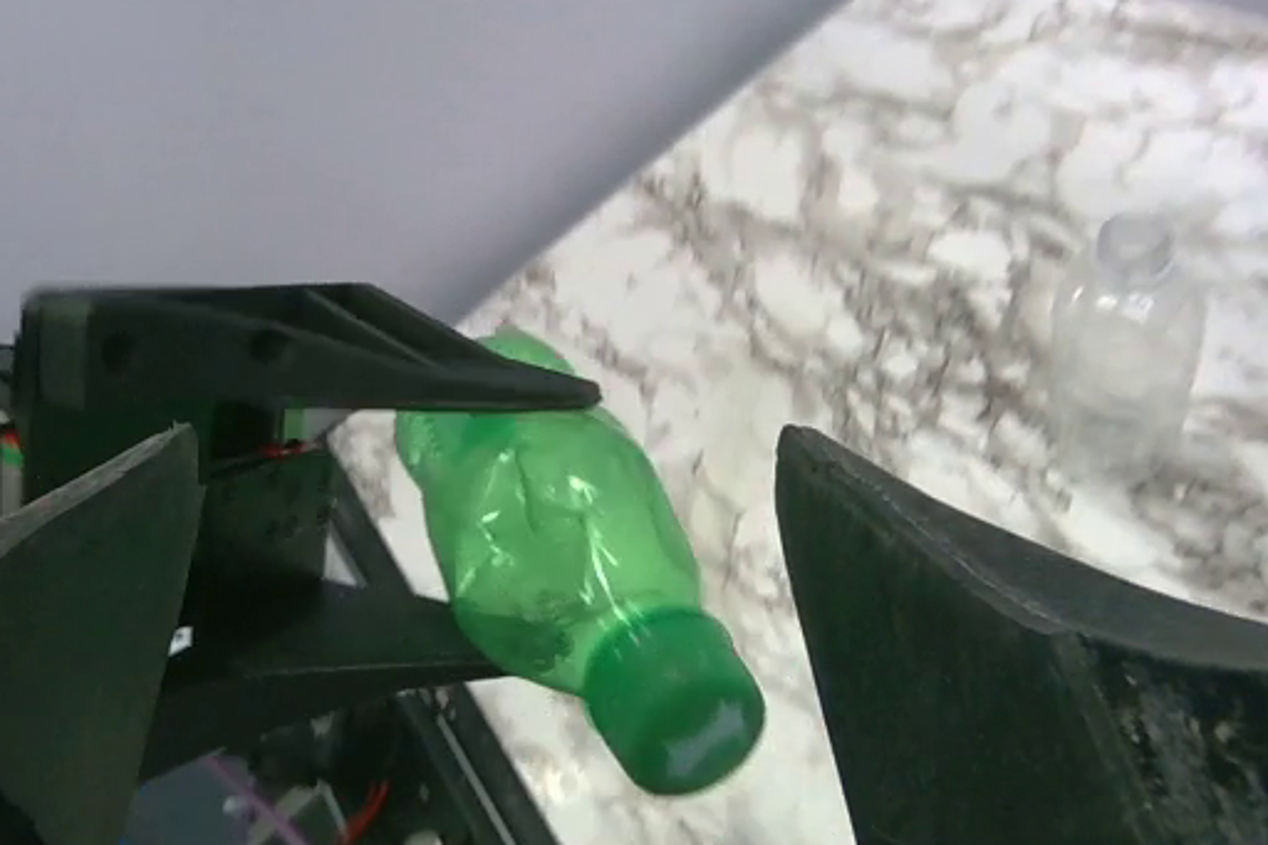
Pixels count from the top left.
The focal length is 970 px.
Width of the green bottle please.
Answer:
The real width of the green bottle is roughly 5.0 centimetres.
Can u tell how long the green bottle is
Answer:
In the real world, the longest dimension of the green bottle is about 8.9 centimetres.
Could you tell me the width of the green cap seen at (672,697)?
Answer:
Width-wise, the green cap seen at (672,697) comes in at 2.9 centimetres.
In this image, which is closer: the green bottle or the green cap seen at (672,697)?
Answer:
Depth-wise, of the green bottle and the green cap seen at (672,697), the nearer is the green cap.
